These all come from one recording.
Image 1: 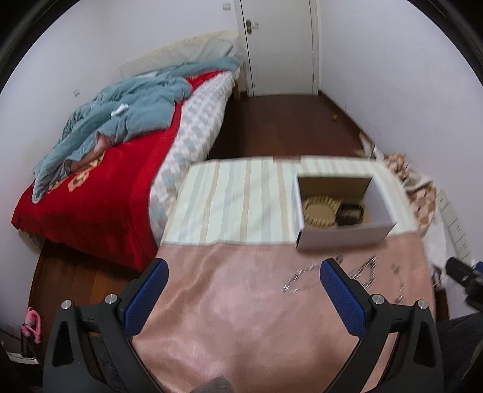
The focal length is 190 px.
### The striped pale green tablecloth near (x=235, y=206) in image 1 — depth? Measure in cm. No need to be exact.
I'd say 39 centimeters.

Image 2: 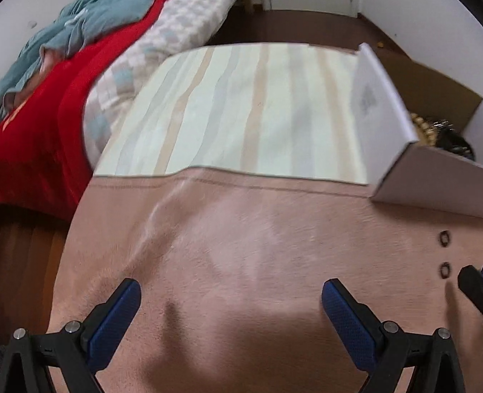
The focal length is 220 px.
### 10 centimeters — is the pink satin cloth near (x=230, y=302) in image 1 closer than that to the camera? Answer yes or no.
no

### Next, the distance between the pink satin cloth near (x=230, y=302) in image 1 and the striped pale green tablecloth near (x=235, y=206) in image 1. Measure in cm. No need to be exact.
It's about 20 centimeters.

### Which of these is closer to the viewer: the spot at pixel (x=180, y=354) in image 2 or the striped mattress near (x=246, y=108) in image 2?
The closer one is the spot at pixel (x=180, y=354) in image 2.

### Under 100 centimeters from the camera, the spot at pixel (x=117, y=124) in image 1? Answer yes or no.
yes

